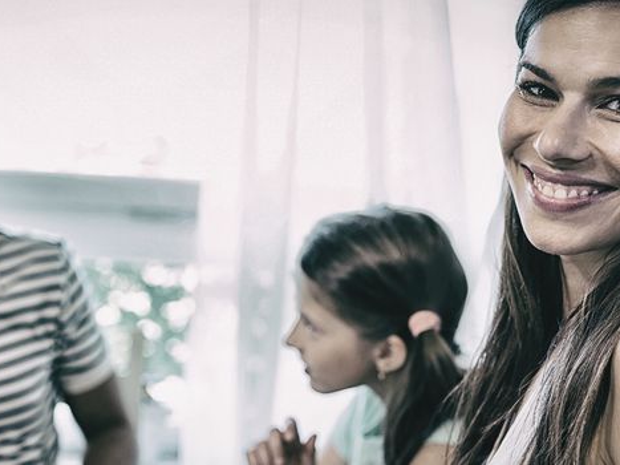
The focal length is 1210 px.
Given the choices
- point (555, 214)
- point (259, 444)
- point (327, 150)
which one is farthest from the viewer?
point (327, 150)

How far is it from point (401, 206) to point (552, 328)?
53 centimetres

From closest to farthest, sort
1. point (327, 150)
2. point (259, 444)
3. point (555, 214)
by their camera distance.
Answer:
1. point (555, 214)
2. point (259, 444)
3. point (327, 150)

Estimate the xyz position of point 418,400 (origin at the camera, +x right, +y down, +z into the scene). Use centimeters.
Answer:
(12, 19, 141)

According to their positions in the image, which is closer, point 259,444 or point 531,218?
point 531,218

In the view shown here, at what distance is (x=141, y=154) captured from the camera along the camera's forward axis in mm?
1506

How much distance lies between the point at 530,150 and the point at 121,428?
75cm

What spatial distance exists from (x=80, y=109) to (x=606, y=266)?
0.79 m

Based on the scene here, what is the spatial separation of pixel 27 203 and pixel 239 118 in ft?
0.94

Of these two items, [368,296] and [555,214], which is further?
[368,296]

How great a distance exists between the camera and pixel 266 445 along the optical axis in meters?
1.29

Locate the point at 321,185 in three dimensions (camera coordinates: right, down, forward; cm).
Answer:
(1, -6, 154)

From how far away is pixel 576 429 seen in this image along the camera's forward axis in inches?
32.1

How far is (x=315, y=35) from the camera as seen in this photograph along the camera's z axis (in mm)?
1517

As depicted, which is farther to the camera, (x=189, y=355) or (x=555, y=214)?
(x=189, y=355)

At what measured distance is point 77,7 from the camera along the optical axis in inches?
58.6

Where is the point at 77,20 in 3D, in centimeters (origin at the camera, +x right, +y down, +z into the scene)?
(-29, -26, 149)

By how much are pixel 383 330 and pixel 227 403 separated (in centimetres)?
24

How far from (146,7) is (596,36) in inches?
28.7

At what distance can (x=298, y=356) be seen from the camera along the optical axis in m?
1.54

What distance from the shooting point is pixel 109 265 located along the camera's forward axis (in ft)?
4.94

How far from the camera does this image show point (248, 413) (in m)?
1.54

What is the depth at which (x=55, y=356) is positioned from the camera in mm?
1444
